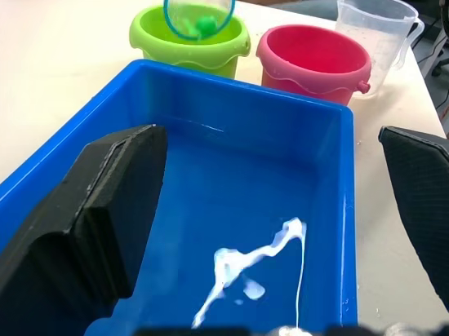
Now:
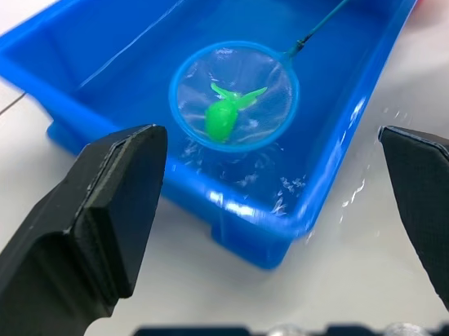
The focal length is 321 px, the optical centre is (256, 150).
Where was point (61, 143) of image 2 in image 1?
out of view
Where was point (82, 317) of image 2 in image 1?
on the gripper
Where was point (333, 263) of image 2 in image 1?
out of view
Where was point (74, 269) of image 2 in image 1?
on the gripper
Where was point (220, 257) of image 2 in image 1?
out of view
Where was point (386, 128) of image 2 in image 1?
on the gripper
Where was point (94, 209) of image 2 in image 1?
on the gripper
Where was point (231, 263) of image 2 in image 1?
out of view
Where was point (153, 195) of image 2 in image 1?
on the gripper
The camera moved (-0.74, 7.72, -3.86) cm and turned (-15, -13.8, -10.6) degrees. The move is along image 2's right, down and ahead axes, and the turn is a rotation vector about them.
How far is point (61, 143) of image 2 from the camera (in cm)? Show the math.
In image 1: out of view, so can't triangulate
Estimated depth ≈ 22.7 cm
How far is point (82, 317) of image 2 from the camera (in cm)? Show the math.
In image 1: it moves with the camera, so can't triangulate
Estimated depth ≈ 6.1 cm
